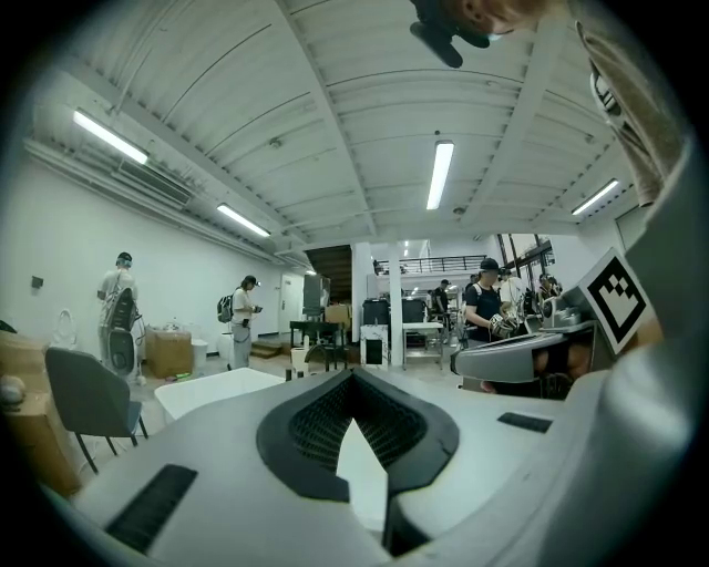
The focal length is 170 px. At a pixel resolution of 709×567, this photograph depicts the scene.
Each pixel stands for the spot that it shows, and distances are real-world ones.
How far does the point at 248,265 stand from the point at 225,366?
8.391ft

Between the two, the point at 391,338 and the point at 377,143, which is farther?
the point at 391,338

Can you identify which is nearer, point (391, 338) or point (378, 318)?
point (391, 338)

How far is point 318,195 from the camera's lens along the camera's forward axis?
2.506 metres

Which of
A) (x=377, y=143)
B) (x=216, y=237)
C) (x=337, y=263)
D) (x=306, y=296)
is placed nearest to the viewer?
(x=377, y=143)

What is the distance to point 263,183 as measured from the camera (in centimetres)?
210.0

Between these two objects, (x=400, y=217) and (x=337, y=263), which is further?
(x=337, y=263)

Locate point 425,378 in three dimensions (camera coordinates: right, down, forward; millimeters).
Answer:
(1088, 1463, 2260)

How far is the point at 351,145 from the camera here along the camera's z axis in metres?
1.619

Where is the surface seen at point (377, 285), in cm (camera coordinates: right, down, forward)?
(70.0, 6.1, 525.4)

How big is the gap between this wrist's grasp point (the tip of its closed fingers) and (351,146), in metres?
2.243

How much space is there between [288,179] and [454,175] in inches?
94.46

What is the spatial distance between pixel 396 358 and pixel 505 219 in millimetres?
3864

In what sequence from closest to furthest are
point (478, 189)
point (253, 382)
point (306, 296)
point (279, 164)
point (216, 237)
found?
point (253, 382) < point (279, 164) < point (478, 189) < point (216, 237) < point (306, 296)

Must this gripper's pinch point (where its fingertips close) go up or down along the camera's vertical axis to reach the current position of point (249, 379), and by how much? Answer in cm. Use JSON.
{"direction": "down", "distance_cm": 66.4}

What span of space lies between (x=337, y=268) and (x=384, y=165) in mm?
3237

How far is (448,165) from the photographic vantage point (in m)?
1.473

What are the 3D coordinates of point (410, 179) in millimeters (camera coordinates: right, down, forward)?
(809, -1514, 2157)

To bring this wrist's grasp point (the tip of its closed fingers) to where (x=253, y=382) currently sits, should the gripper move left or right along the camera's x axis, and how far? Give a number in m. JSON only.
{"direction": "left", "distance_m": 0.757}

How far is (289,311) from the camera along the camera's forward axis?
18.171 feet

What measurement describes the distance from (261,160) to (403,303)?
349.5cm

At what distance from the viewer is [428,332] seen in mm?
2826

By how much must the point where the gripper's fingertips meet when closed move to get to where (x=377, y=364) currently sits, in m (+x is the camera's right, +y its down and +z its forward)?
(0.359, 1.304, 2.492)

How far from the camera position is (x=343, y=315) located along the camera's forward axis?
3457mm

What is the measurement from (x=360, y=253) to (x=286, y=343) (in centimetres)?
297.4

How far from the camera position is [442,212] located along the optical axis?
290.3cm

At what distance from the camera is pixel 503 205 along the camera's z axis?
2.419 metres
